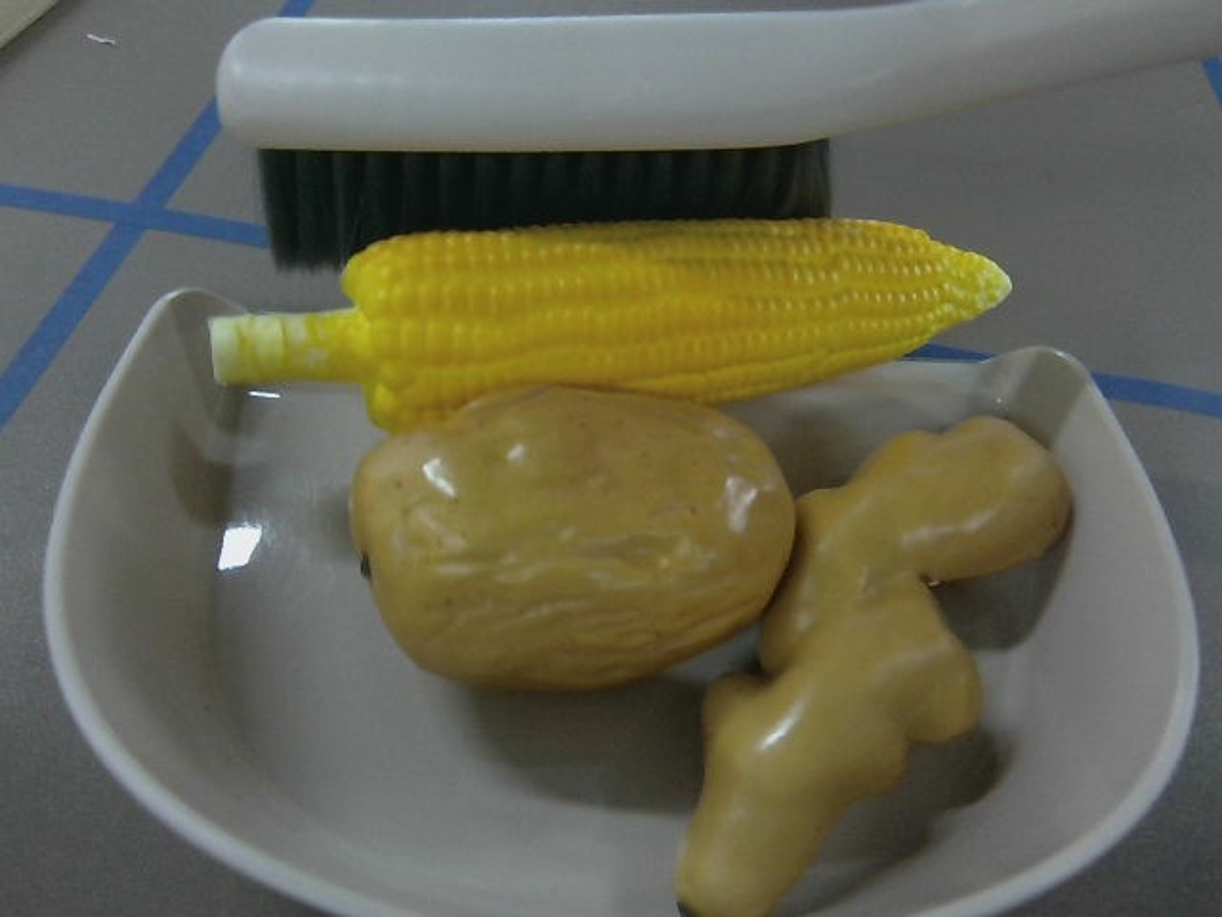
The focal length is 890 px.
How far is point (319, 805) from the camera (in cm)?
18.2
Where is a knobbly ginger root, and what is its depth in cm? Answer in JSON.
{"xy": [867, 677], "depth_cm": 17.7}
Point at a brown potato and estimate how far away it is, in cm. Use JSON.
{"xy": [562, 539], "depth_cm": 16.2}
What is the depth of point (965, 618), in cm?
22.1
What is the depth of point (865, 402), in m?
0.257
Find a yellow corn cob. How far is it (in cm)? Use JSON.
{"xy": [701, 310], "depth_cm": 18.6}
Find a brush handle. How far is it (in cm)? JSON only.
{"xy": [655, 81], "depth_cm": 15.9}
